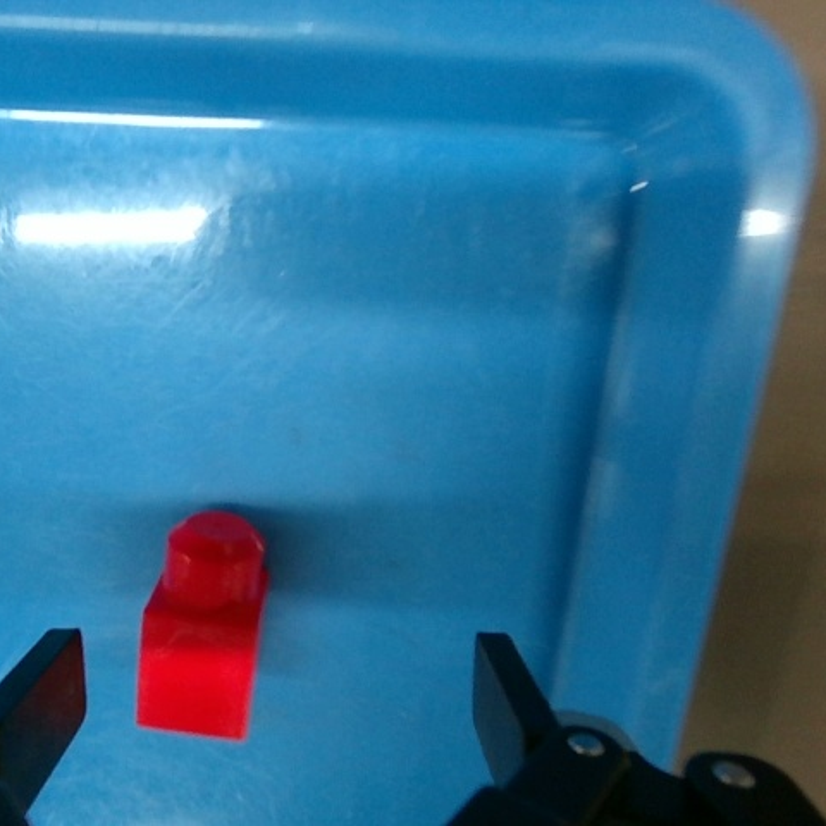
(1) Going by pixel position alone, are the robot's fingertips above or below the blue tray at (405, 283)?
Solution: The robot's fingertips appear below the blue tray at (405, 283) in the camera image.
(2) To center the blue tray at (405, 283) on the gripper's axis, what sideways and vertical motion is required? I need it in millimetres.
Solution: It's 33 mm to the right and 98 mm up.
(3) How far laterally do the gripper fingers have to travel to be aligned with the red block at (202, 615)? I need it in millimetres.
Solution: 21 mm to the left, approximately.
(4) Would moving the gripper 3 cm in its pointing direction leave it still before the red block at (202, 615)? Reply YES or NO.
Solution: NO
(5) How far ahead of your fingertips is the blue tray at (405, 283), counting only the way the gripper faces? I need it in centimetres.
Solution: 2.6 cm from the fingertips.
